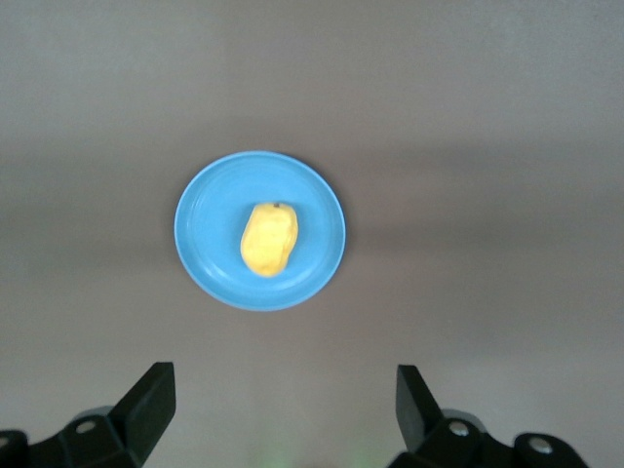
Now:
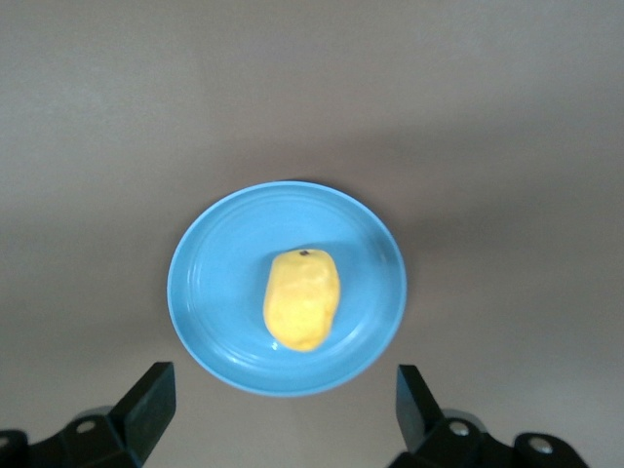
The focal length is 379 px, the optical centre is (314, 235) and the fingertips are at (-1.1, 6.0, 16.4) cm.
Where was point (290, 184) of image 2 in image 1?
[277, 156]
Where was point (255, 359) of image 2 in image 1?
[229, 276]
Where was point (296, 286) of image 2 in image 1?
[266, 227]
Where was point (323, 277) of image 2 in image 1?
[286, 224]
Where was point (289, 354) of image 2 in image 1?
[253, 276]
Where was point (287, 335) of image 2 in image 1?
[254, 260]
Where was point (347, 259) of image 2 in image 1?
[307, 218]
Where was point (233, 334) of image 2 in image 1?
[216, 256]
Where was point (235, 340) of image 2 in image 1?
[217, 261]
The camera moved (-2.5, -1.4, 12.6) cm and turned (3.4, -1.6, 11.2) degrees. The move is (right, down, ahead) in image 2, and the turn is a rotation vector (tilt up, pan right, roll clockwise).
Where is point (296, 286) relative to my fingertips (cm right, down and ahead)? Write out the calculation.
Match in image 1: (266, 227)
Lens distortion: small
With the camera's turn undone = (266, 227) rotated by (-3.4, 1.6, -11.2) degrees = (278, 258)
Shift in y = 258 - 286 = -28 px
Pixels from centre = 258 - 235 = 23 px
Depth = (focal length * move down - pixels from centre * move ahead) / shift = (379 * (-1.4) - 23 * 12.6) / (-28) = (-530.6 - 289.8) / (-28) = -820.4 / (-28) = 29.3 cm
Right of the camera = (x - centre x) * depth / focal length = (296 - 314) * 29.3 / 379 = -1.4 cm
Down from the camera = (y - centre y) * depth / focal length = (286 - 235) * 29.3 / 379 = 3.9 cm
Offset = (right, down, depth) - fingertips = (-1.4, 3.9, 29.3) - (-1.1, 6.0, 16.4) = (-0.3, -2.1, 12.9) cm
Between the fingers? no
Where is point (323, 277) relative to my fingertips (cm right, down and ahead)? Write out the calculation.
Match in image 1: (286, 224)
Lens distortion: small
With the camera's turn undone = (286, 224) rotated by (-3.4, 1.6, -11.2) degrees = (297, 251)
Shift in x = 297 - 323 = -26 px
Pixels from centre = 297 - 314 = -17 px
Depth = (focal length * move right - pixels from centre * move ahead) / shift = (379 * (-2.5) - (-17) * 12.6) / (-26) = (-947.5 - (-214.2)) / (-26) = -733.3 / (-26) = 28.2 cm
Right of the camera = (x - centre x) * depth / focal length = (323 - 314) * 28.2 / 379 = 0.7 cm
Down from the camera = (y - centre y) * depth / focal length = (277 - 235) * 28.2 / 379 = 3.1 cm
Offset = (right, down, depth) - fingertips = (0.7, 3.1, 28.2) - (-1.1, 6.0, 16.4) = (1.8, -2.9, 11.8) cm
Between the fingers? no
